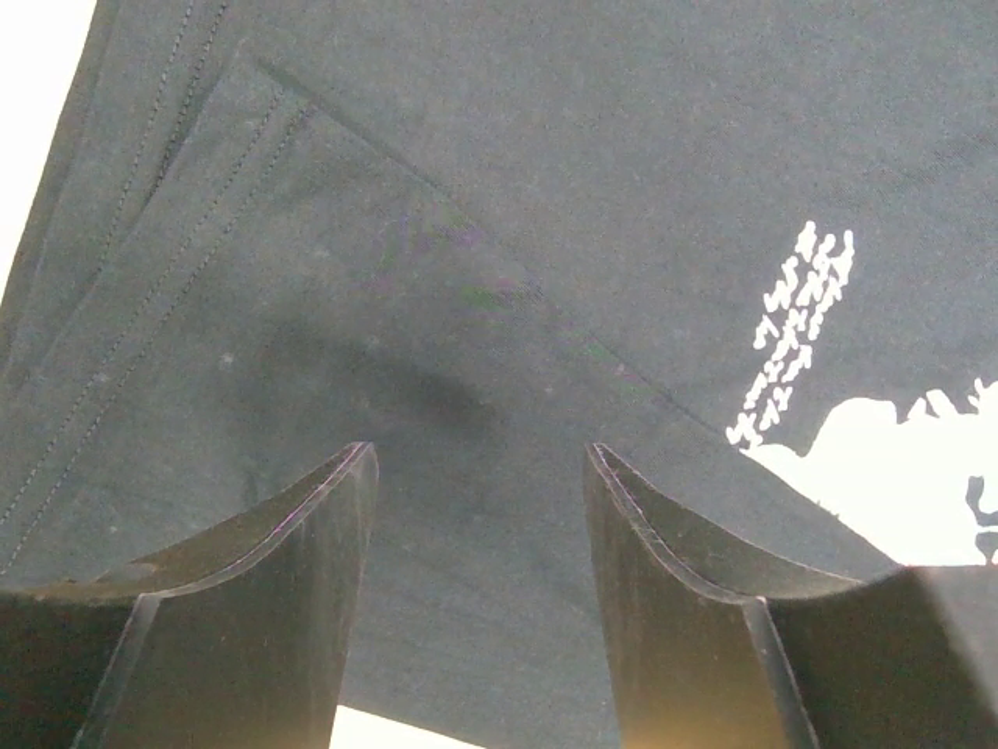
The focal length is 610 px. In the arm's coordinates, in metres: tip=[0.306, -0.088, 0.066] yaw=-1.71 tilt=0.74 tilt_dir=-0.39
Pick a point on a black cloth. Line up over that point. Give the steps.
Black cloth: at (479, 237)
Where the gripper would land: (448, 414)
Offset right in the image ~ 0.010 m
Offset up in the image ~ 0.056 m
Image right, in the arm's axes = (cos(yaw), sin(yaw)) = (cos(-1.71), sin(-1.71)) = (-0.139, -0.990)
Image up, in the arm's axes = (-sin(yaw), cos(yaw)) = (0.990, -0.139)
Move = offset right * image right + offset up * image up = 0.010 * (-0.139, -0.990) + 0.056 * (0.990, -0.139) = (0.054, -0.018) m
New position = tip + move = (0.306, -0.088) + (0.054, -0.018) = (0.360, -0.106) m
Distance to move = sqrt(0.054**2 + (-0.018)**2) = 0.057 m
Lined up before the move (within 0.02 m)? 0.057 >= 0.02, so no
